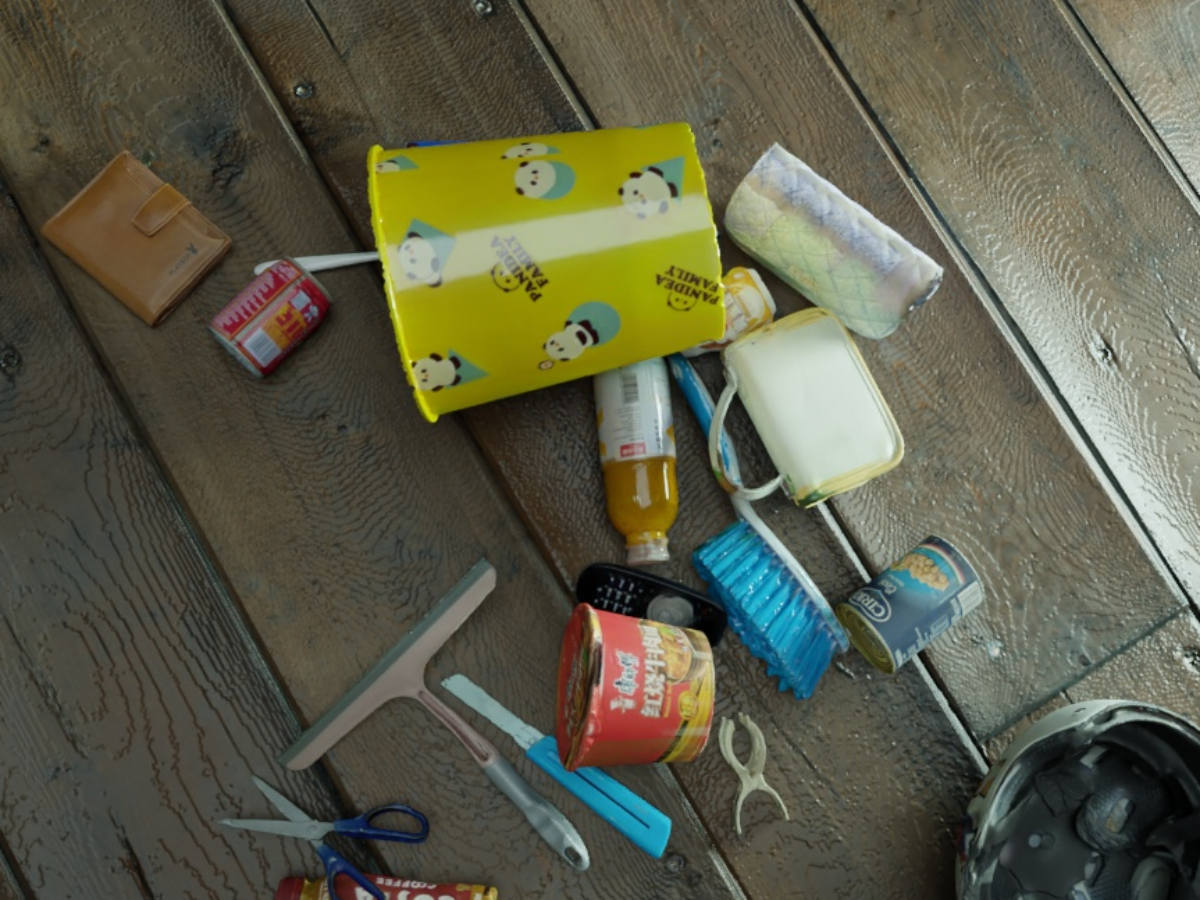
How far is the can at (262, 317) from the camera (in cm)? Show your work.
Edge pixels: (233, 356), (315, 276)
Physical size across the line of sight: about 10.0 cm
Apparent size = sqrt((315 - 233)^2 + (356 - 276)^2) = 115 px
Focal length: about 1280 px
Distance = focal length * physical size / apparent size = 1280 * 10.0 / 115 = 111.3 cm
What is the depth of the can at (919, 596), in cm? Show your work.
Edge pixels: (855, 647), (968, 560)
Physical size across the line of sight: about 12.6 cm
Apparent size = sqrt((968 - 855)^2 + (647 - 560)^2) = 143 px
Distance = focal length * physical size / apparent size = 1280 * 12.6 / 143 = 112.8 cm
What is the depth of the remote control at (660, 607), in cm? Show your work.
Edge pixels: (577, 576), (726, 623)
Physical size across the line of sight: about 13.7 cm
Apparent size = sqrt((726 - 577)^2 + (623 - 576)^2) = 156 px
Distance = focal length * physical size / apparent size = 1280 * 13.7 / 156 = 112.4 cm
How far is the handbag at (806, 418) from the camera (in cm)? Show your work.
Edge pixels: (748, 333), (830, 497)
Physical size across the line of sight: about 16.3 cm
Apparent size = sqrt((830 - 748)^2 + (497 - 333)^2) = 183 px
Distance = focal length * physical size / apparent size = 1280 * 16.3 / 183 = 114.0 cm
